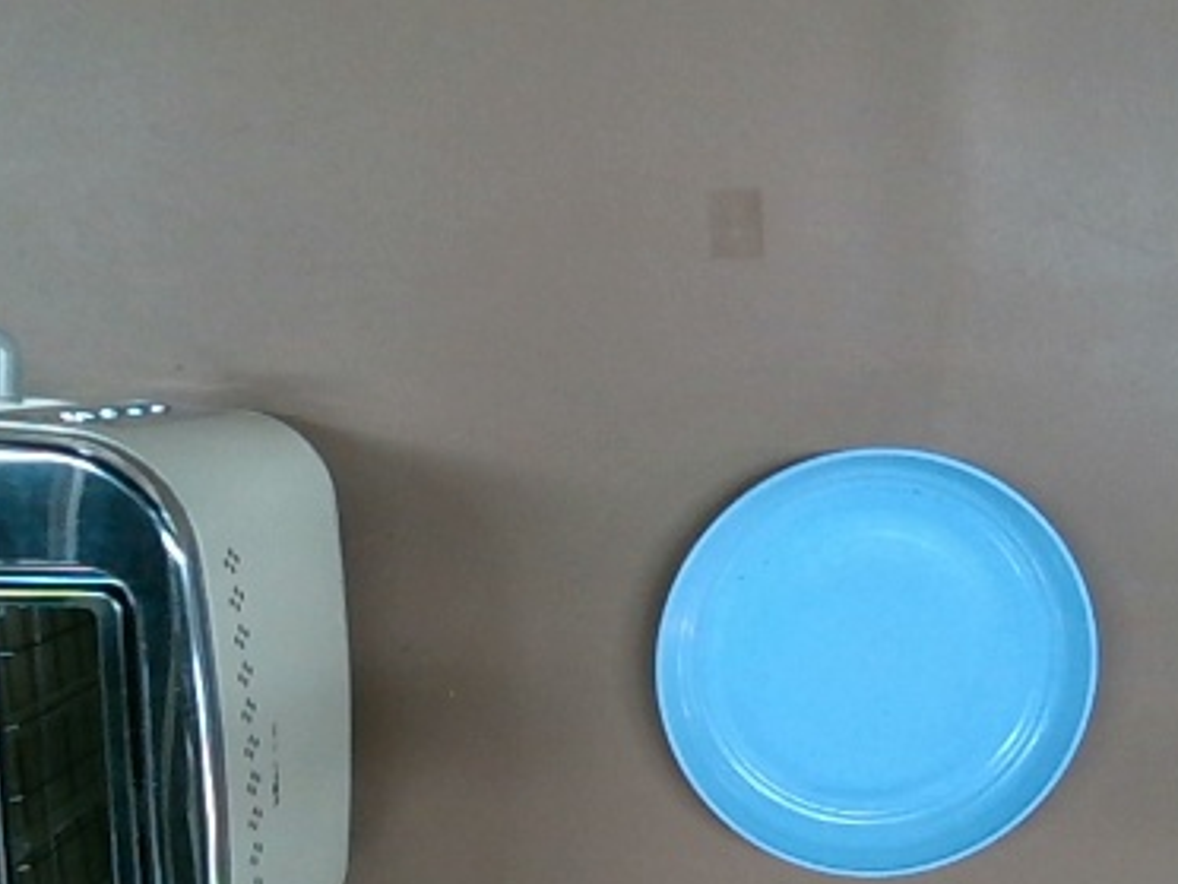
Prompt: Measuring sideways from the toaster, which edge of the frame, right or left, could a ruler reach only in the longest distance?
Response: Right

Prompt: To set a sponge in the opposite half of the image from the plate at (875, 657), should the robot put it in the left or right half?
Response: Left

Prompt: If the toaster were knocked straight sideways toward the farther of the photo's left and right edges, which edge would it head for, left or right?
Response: Right

